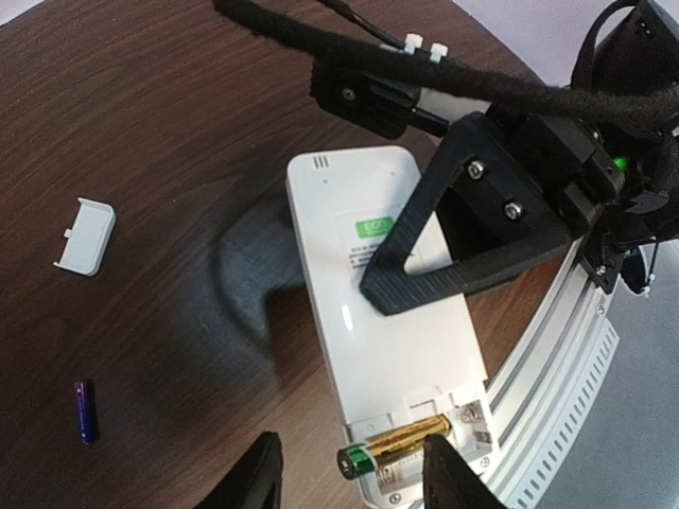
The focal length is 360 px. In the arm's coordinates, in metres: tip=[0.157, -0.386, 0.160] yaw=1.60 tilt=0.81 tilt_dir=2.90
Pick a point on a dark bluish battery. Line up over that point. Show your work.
Dark bluish battery: pixel (83, 387)
Spot straight below the gripper: (342, 444)
Error right in the image ≈ -0.148 m
Error up in the image ≈ 0.001 m
Image right, in the arm's axes = (cos(yaw), sin(yaw)) = (cos(1.60), sin(1.60)) = (-0.029, 1.000)
Image up, in the arm's axes = (-sin(yaw), cos(yaw)) = (-1.000, -0.029)
Move = error right * image right + error up * image up = -0.148 * (-0.029, 1.000) + 0.001 * (-1.000, -0.029) = (0.003, -0.148) m
Target = tip + move = (0.157, -0.386) + (0.003, -0.148) = (0.160, -0.534) m
Distance to move = sqrt(0.003^2 + (-0.148)^2) = 0.148 m
Lined up already (within 0.02 m)? 0.148 >= 0.02, so no
